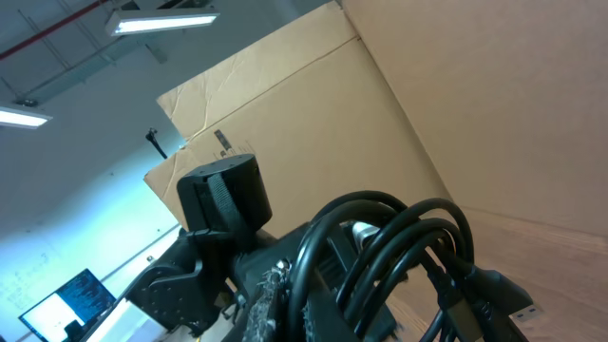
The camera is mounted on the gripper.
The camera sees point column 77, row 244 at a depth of 428.7 centimeters.
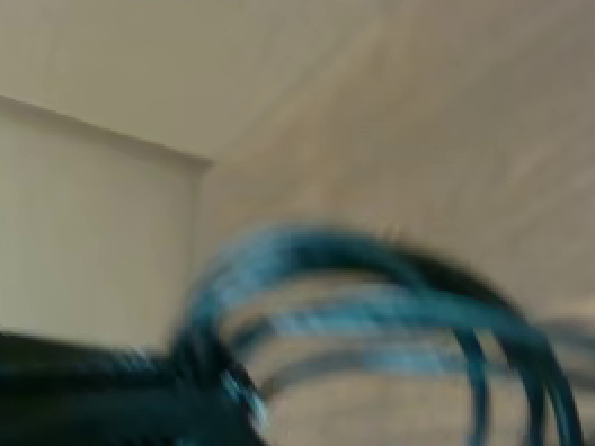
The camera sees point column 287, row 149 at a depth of 91.3 centimeters.
